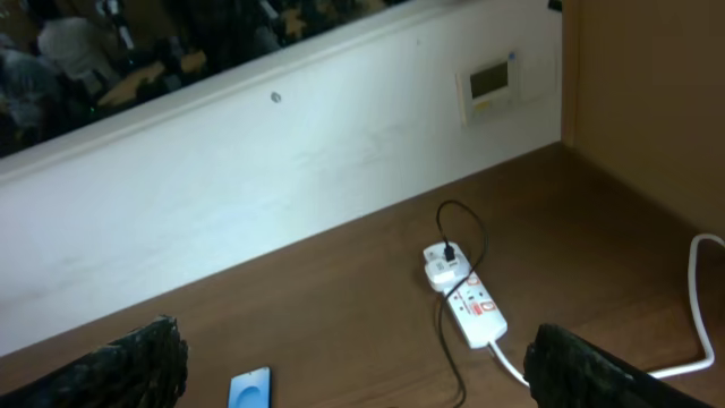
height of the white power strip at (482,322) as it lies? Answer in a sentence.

It stands 2.3 in high.

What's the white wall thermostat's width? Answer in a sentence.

My estimate is 5.1 in.

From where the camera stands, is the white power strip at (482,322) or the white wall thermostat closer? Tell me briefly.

Going with the white power strip.

